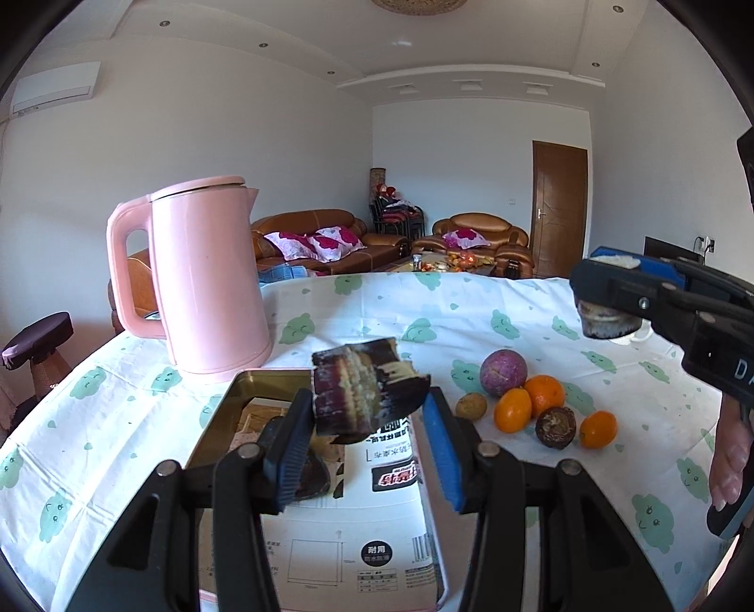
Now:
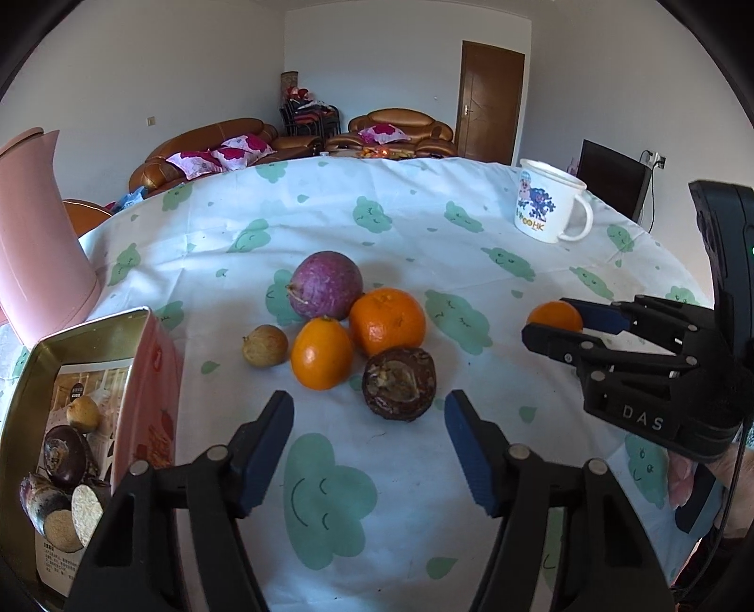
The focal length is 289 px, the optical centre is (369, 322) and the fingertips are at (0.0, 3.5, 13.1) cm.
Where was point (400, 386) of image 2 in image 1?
[562, 425]
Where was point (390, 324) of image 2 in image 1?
[550, 394]
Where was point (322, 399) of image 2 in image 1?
[511, 439]
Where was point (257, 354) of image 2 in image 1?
[473, 409]
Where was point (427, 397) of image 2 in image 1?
[573, 432]
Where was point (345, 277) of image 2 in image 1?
[522, 366]
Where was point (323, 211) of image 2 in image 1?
[470, 319]
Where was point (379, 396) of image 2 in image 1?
[550, 432]
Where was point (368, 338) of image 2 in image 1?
[538, 402]
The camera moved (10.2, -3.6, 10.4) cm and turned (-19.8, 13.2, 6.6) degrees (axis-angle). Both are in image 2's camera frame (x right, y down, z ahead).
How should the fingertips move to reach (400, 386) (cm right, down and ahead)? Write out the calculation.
In image 1: (562, 425)
Lens distortion: too large to triangulate
Depth ~ 13.8 cm
Right of the camera = (x - centre x) * depth / focal length = (400 - 369) * 13.8 / 289 = 1.5 cm
Down from the camera = (y - centre y) * depth / focal length = (386 - 322) * 13.8 / 289 = 3.1 cm
From the fingertips = (right, down, depth) - fingertips = (1.5, 3.1, 13.8) - (0.0, 3.5, 13.1) = (1.5, -0.4, 0.7) cm
Between the fingers? maybe
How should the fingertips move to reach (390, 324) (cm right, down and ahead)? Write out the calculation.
In image 1: (550, 394)
Lens distortion: too large to triangulate
Depth ~ 16.0 cm
Right of the camera = (x - centre x) * depth / focal length = (390 - 369) * 16.0 / 289 = 1.2 cm
Down from the camera = (y - centre y) * depth / focal length = (324 - 322) * 16.0 / 289 = 0.1 cm
From the fingertips = (right, down, depth) - fingertips = (1.2, 0.1, 16.0) - (0.0, 3.5, 13.1) = (1.2, -3.4, 2.9) cm
Between the fingers? no
